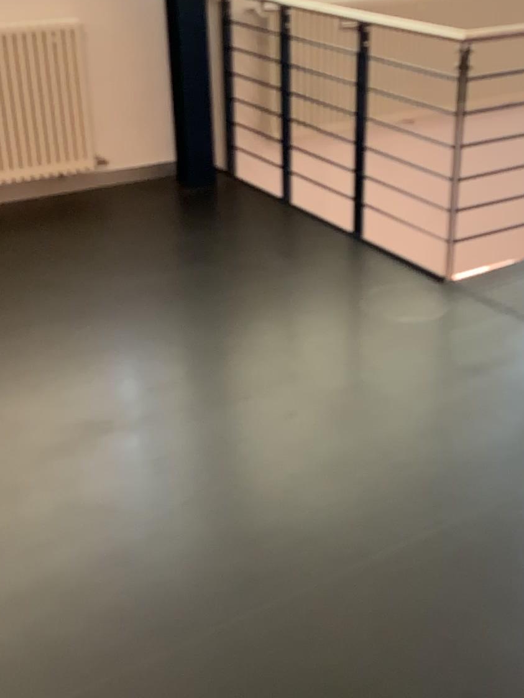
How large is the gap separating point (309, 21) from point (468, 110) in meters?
1.02

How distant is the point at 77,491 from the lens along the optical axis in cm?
269

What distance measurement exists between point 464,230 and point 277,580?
2.11 metres

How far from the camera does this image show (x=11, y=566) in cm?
242

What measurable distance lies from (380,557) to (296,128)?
2.82 metres

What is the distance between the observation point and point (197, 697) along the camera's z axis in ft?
6.64

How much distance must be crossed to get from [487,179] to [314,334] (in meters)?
1.10

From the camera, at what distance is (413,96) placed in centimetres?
407

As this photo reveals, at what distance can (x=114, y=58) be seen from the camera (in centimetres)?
494

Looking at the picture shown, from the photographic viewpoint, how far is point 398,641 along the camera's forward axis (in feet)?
7.02

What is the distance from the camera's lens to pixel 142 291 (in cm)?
391

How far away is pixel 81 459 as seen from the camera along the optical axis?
9.31 feet

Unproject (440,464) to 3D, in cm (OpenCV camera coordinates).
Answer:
(51, 33, 276)

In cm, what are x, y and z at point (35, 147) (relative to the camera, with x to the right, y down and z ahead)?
(-112, -100, 485)

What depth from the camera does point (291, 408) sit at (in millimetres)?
3064

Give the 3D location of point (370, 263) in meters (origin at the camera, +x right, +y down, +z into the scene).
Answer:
(0.47, -0.36, 4.15)
